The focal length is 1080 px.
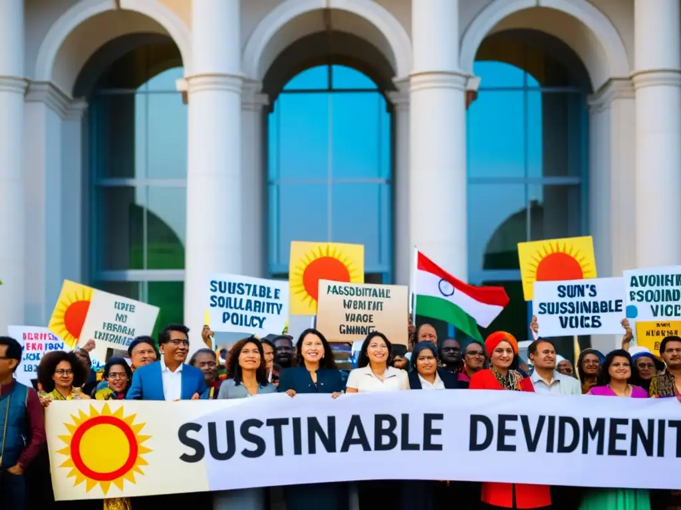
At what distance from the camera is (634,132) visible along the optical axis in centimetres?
2002

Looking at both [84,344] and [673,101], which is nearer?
[84,344]

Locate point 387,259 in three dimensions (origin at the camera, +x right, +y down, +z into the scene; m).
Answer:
(1.02, 0.09, 23.47)

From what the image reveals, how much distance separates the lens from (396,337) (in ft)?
38.4

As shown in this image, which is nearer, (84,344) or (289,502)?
(289,502)

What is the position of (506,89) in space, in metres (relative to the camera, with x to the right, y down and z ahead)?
(3.54, -3.53, 23.08)

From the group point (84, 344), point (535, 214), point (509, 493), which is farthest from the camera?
point (535, 214)

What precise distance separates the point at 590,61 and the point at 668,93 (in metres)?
2.47

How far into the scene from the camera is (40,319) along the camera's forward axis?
1984 centimetres

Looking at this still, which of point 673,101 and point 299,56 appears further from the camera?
point 299,56

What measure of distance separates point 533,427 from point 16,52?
13.6 meters

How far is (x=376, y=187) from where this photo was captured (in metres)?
23.7

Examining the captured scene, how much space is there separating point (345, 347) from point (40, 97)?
7.92m

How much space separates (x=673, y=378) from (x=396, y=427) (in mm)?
2731

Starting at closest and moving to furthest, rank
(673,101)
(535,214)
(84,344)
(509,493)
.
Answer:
(509,493) < (84,344) < (673,101) < (535,214)

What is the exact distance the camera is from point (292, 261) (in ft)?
46.3

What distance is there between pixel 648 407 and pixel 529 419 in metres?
0.98

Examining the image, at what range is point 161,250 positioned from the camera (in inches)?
925

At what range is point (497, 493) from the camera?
865 cm

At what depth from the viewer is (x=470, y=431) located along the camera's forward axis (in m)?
8.74

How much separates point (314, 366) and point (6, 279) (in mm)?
11267

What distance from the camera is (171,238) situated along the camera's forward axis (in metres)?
23.5

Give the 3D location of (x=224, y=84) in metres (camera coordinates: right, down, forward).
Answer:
(-1.99, -2.93, 18.53)
